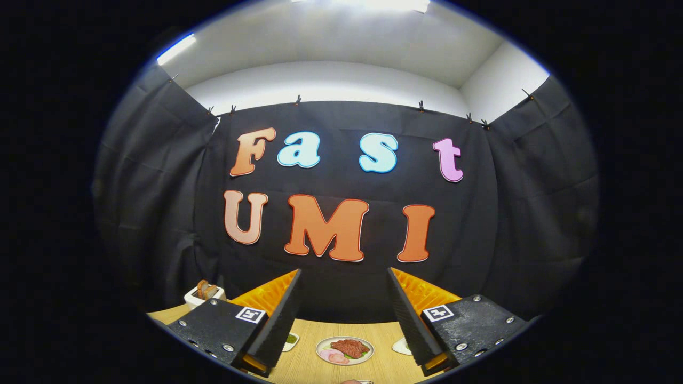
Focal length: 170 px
Prompt: distance camera the spot at (225, 198)
Response: About 80.5 cm

Prompt: Of the spot at (445, 97) and the spot at (310, 266), which is a longer way from the camera?
Response: The spot at (445, 97)

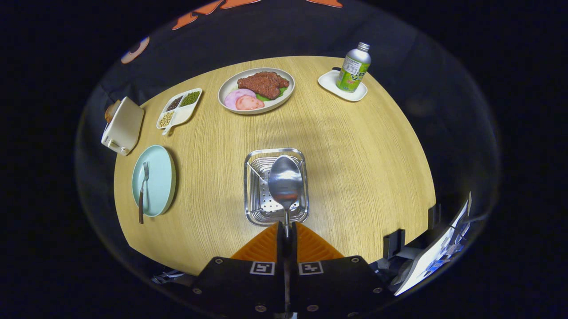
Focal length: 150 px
Prompt: distance camera the spoon at pixel (285, 180)
Response: About 15.7 cm

Prompt: Of the spot at (174, 189) and the spot at (209, 124), which is a longer way from the camera?
Response: The spot at (209, 124)

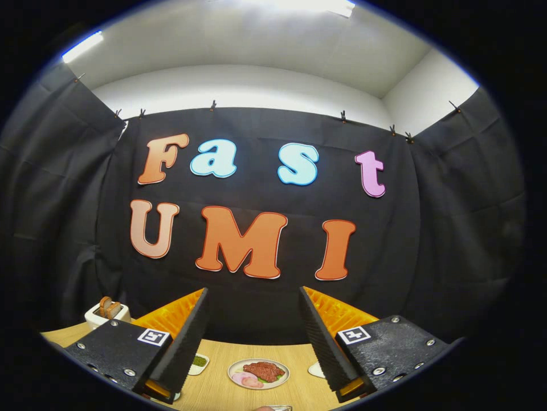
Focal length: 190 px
Prompt: distance camera the spot at (227, 301)
Response: About 69.6 cm

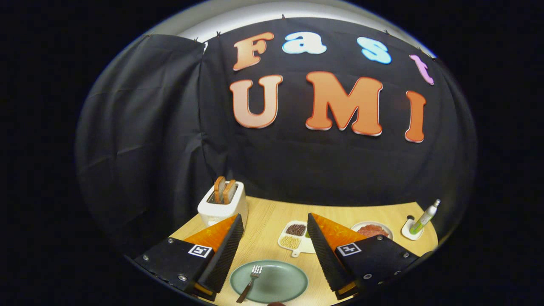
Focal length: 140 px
Prompt: distance camera the wooden bench at pixel (263, 221)
Response: About 53.8 cm

